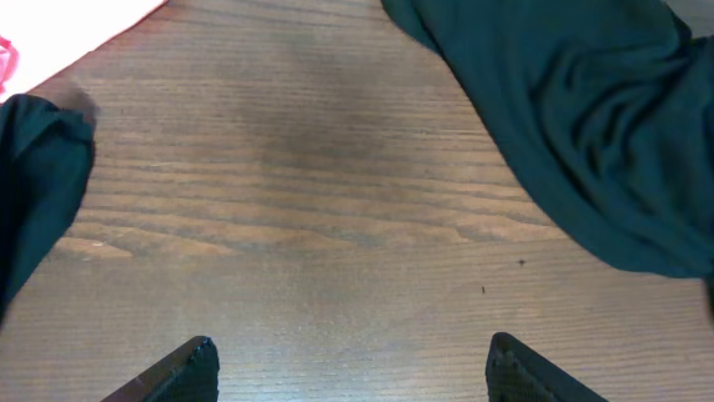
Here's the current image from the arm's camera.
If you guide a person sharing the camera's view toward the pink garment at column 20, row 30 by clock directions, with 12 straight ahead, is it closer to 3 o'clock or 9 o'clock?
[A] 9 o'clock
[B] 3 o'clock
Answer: A
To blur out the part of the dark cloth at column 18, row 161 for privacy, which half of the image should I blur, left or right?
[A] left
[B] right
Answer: A
